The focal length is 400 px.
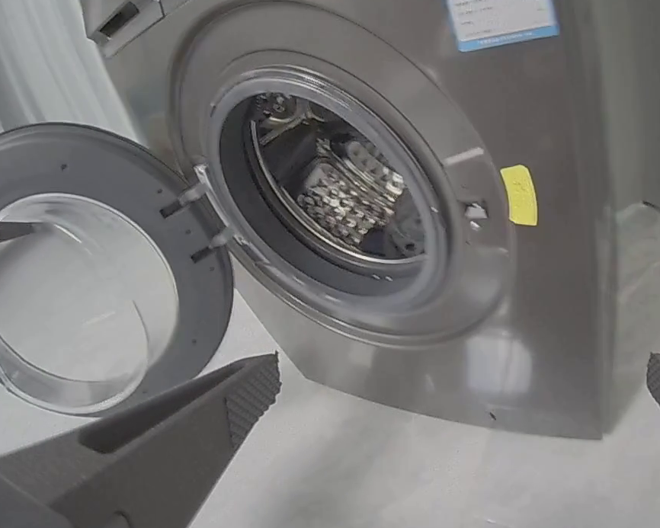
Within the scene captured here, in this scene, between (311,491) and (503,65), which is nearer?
(503,65)

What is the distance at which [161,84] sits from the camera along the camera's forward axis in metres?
0.461

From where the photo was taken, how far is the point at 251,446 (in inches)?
33.07

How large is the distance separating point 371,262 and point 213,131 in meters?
0.279

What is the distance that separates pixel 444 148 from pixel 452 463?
0.546 meters

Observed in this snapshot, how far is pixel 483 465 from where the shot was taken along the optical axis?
594 mm

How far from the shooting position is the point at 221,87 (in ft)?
1.342

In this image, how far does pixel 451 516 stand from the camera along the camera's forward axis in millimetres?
561

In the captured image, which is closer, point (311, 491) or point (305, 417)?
point (311, 491)

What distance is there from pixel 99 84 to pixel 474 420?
160.3cm

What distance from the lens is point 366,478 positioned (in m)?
0.679

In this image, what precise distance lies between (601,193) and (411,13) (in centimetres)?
20.4

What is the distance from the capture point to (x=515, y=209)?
292 millimetres

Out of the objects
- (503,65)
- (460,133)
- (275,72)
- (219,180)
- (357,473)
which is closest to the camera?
(503,65)

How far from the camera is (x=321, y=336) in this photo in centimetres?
67.1

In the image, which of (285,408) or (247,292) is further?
(285,408)

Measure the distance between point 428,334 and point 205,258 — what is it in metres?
0.324

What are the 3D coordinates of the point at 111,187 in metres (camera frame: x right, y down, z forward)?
(-0.289, -0.084, 0.508)

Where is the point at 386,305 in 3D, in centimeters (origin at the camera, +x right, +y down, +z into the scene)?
(6.9, 5.3, 50.3)

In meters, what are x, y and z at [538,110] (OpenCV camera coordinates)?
(0.137, -0.100, 0.224)

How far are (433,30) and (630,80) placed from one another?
0.682m

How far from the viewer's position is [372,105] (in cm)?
31.3

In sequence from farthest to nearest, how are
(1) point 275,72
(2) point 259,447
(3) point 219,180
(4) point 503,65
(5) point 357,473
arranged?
1. (2) point 259,447
2. (5) point 357,473
3. (3) point 219,180
4. (1) point 275,72
5. (4) point 503,65
